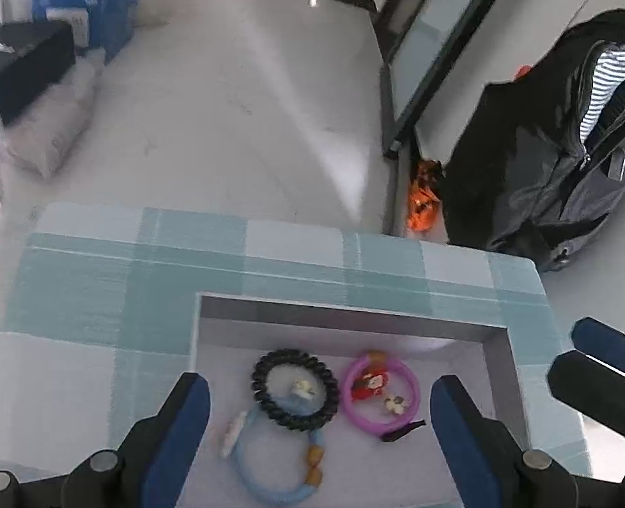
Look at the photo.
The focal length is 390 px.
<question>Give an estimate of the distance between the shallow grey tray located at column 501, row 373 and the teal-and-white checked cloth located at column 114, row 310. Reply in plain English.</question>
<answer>23.6 cm</answer>
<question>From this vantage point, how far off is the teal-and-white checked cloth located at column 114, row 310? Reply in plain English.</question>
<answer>Somewhere near 21.1 cm.</answer>
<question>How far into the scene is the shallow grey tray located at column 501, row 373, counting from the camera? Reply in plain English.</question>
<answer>I'd estimate 21.3 cm.</answer>
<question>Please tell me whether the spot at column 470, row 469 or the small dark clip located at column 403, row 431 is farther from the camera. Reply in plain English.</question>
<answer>The small dark clip located at column 403, row 431 is the farther one.</answer>
